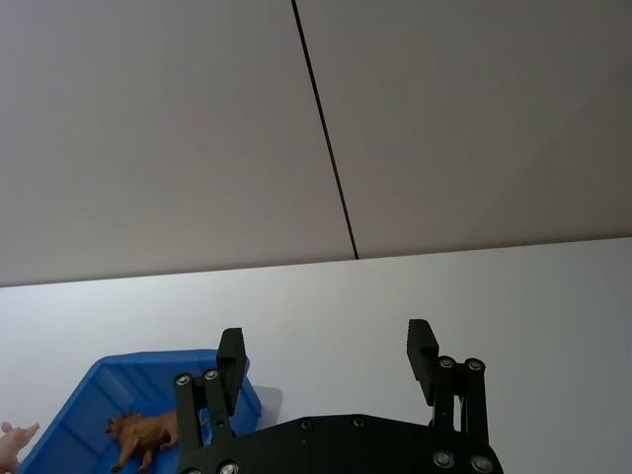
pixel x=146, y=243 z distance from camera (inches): 25.2
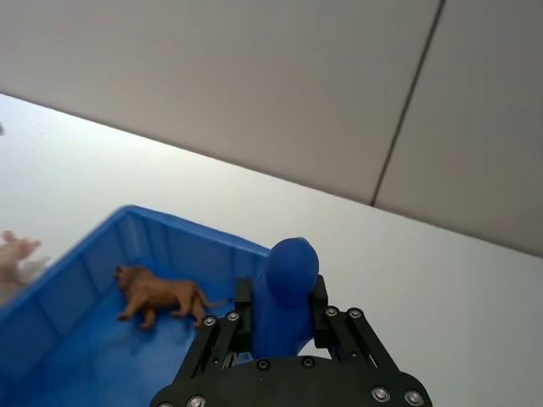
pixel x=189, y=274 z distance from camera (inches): 14.4
